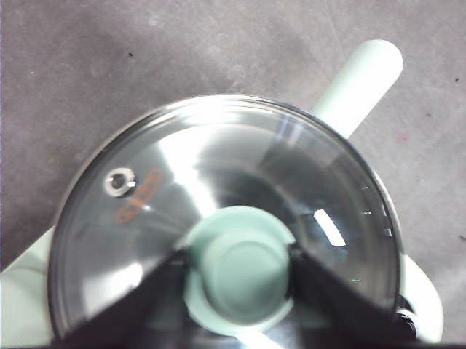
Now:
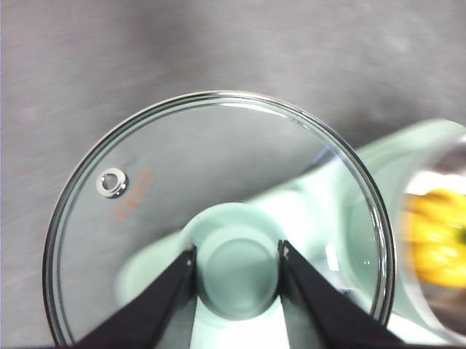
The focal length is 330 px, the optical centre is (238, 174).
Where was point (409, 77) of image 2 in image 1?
[183, 55]
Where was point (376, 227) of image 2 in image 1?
moved
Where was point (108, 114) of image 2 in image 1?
out of view
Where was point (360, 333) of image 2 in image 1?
on the gripper
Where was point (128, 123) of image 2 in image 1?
moved
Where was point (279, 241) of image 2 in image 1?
on the gripper
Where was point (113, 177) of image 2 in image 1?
moved
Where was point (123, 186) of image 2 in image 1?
moved
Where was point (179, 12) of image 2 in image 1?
out of view
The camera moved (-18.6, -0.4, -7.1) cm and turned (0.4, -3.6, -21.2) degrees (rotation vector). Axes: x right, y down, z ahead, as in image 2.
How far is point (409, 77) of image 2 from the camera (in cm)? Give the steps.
Match in image 1: (183, 55)
Lens distortion: small
With the camera's turn undone = (183, 55) rotated by (-0.4, 3.6, 21.2) degrees = (250, 50)
Disparity in x = 250 - 409 = -159 px
Pixels from centre = 250 - 238 = 12 px
Depth = (focal length · move right - pixels from centre · move ahead) / disparity = (330 · (-18.6) - 12 · (-7.1)) / (-159) = (-6138 - (-85.2)) / (-159) = -6052.8 / (-159) = 38.1 cm
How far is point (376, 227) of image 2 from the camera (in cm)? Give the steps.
Match in image 1: it moved, so can't triangulate
Estimated depth ≈ 15.6 cm
